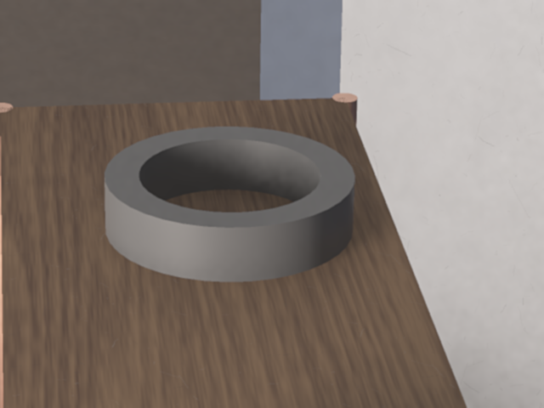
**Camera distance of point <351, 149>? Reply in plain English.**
The estimated depth of point <351, 149> from the camera is 1.01 metres.

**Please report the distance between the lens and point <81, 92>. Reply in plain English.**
In camera coordinates, point <81, 92> has a depth of 4.13 metres.

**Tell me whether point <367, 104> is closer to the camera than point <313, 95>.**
yep

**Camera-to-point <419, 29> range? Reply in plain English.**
Point <419, 29> lies at roughly 2.05 metres from the camera.

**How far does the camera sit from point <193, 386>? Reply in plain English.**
From the lens, point <193, 386> is about 0.80 metres away.

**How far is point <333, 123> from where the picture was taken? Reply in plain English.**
The distance from the camera to point <333, 123> is 1.03 metres.

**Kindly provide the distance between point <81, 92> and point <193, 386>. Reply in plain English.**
The 3D distance between point <81, 92> and point <193, 386> comes to 3.35 metres.

